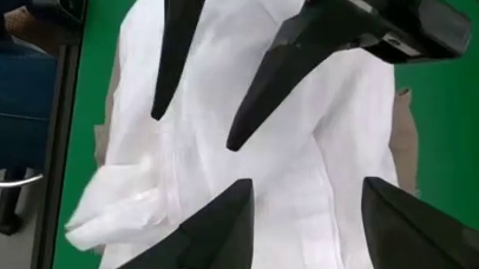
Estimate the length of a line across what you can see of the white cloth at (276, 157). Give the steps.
True size ≈ 22.9 cm
Endpoints: (105, 157), (391, 157)
Size in pixels = 391 − 105 = 286 px
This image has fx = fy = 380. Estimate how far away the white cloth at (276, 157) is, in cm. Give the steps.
Depth = focal length × true size / size in pixels = 380 × 22.9 / 286 = 30.4 cm
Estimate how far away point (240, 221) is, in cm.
8.7
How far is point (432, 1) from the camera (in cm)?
16.1
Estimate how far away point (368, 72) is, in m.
0.306
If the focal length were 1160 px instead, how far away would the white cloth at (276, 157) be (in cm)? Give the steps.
Depth = focal length × true size / size in pixels = 1160 × 22.9 / 286 = 92.9 cm
